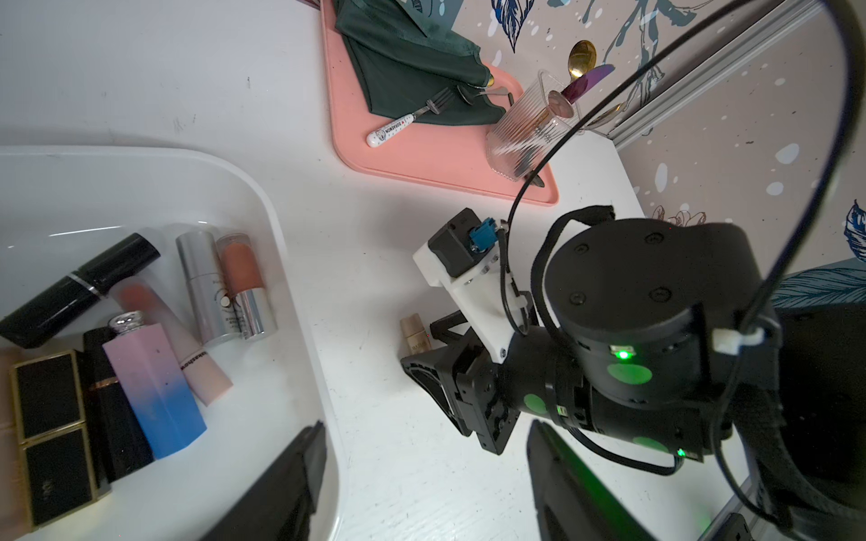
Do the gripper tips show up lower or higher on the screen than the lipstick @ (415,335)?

Lower

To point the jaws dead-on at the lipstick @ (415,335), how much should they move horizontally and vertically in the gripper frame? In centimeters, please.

1.2 cm to the left, then 9.6 cm down

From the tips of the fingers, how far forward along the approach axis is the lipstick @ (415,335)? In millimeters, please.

About 163 mm

